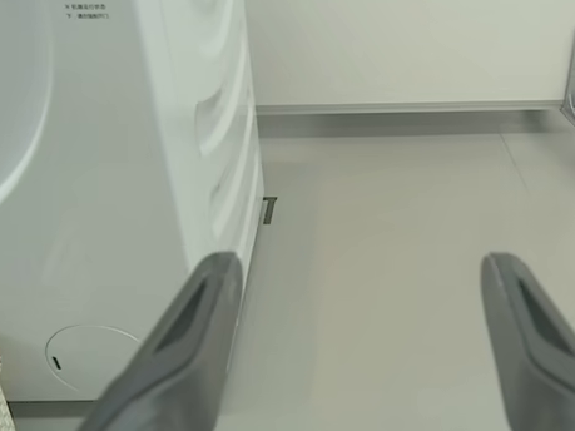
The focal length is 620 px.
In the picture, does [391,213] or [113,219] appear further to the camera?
[391,213]

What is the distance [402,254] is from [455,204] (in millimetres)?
166

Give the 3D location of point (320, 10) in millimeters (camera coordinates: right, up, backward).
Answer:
(56, 350, -1073)

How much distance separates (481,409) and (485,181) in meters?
0.513

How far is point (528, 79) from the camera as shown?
3.656 ft

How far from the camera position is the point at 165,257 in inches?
21.38

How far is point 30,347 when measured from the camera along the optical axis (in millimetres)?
610

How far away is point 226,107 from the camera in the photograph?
2.396 ft

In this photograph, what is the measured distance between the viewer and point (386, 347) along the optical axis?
2.393ft

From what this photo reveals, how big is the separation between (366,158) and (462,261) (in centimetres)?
34.8

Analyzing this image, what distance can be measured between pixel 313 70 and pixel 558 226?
50.7cm

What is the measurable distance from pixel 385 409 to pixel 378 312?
15.9 cm

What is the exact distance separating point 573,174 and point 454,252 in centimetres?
33.2

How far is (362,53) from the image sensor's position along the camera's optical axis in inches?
43.66

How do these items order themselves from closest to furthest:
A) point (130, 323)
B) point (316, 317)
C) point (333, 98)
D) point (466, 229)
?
point (130, 323) → point (316, 317) → point (466, 229) → point (333, 98)

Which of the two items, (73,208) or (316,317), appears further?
(316,317)

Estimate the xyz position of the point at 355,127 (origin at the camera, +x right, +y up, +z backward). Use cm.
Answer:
(13.8, 18.2, -126.6)

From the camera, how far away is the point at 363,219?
97.3 cm

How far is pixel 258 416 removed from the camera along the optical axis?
2.147 feet

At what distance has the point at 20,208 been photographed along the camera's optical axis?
20.68 inches

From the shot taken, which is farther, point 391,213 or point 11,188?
point 391,213

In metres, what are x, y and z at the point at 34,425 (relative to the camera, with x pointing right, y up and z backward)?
(-0.272, -0.226, -0.665)

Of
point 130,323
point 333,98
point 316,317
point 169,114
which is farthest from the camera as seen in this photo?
point 333,98
